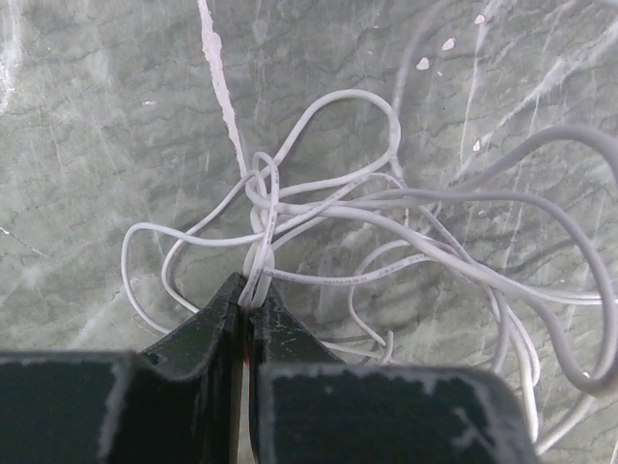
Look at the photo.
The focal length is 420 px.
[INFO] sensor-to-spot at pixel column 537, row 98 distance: 15.8cm
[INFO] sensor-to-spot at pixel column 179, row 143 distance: 13.8cm
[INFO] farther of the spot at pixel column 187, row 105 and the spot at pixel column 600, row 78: the spot at pixel column 600, row 78
